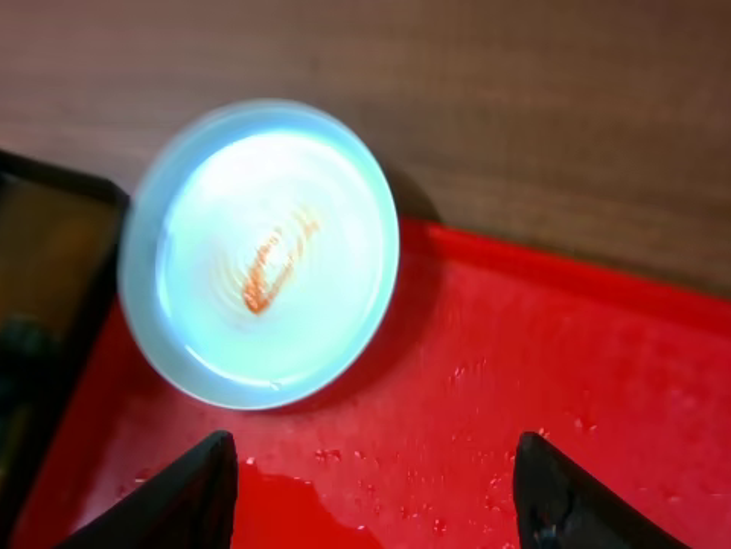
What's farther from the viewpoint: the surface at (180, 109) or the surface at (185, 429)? the surface at (180, 109)
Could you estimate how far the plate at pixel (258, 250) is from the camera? 31.6 centimeters
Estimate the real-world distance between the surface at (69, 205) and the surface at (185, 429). 20.2 centimeters
